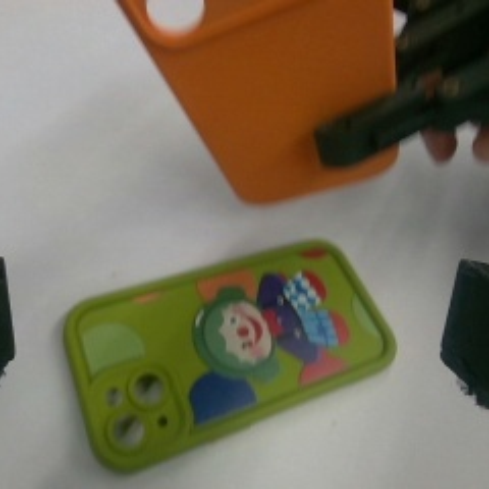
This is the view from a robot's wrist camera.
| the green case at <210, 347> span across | 73 millimetres |
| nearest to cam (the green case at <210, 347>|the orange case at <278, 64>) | The orange case |
